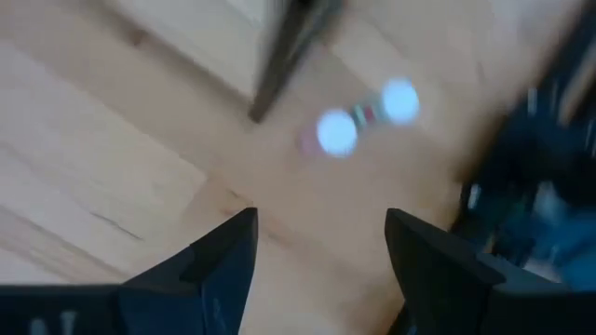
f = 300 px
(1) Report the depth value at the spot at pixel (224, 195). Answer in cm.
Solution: about 23.9 cm
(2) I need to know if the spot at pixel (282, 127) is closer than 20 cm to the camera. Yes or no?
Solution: no
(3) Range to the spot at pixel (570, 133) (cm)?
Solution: about 22.1 cm
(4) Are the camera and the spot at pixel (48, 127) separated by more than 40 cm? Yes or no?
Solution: no
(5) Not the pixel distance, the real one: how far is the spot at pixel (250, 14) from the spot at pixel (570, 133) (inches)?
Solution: about 9.6 in
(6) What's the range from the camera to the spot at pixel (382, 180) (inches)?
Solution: about 10.5 in
